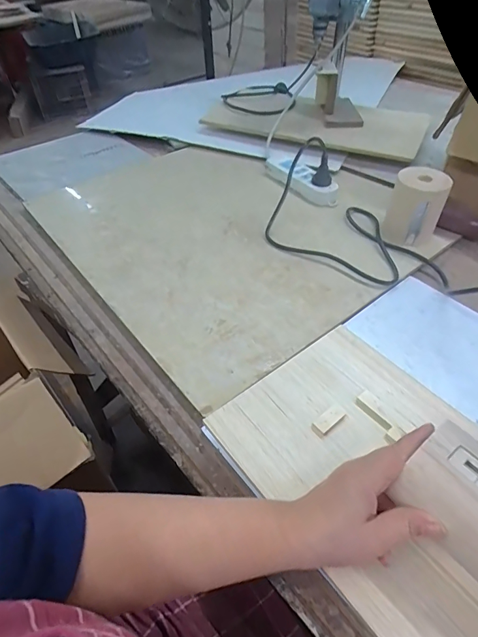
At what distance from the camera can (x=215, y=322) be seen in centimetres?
52.3

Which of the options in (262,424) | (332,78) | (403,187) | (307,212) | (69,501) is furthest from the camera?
(332,78)

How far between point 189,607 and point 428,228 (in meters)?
0.60

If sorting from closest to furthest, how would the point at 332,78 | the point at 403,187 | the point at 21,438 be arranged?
1. the point at 21,438
2. the point at 403,187
3. the point at 332,78

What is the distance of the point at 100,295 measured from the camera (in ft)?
1.88

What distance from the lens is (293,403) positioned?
40.8 cm

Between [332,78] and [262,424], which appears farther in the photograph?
[332,78]

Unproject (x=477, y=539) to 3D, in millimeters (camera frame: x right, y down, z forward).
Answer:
(160, 148, 261)

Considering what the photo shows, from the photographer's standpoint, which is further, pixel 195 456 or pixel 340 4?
pixel 340 4

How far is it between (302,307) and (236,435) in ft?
0.74

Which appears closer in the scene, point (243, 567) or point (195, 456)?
point (243, 567)

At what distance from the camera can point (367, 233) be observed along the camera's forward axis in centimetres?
65.7

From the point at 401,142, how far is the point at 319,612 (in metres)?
0.85

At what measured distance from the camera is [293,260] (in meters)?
0.61

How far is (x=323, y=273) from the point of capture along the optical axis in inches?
23.09

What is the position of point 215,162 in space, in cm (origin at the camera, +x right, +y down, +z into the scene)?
(-5.0, -32.9, 82.1)

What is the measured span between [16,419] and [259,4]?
7.225ft

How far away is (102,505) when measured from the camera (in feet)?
0.91

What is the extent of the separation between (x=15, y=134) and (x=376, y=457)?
2797mm

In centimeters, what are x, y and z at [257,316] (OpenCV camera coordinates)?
(2.5, -0.2, 52.8)

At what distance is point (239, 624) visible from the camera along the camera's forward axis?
0.39 meters

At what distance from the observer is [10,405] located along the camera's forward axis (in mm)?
473

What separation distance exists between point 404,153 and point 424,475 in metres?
0.74
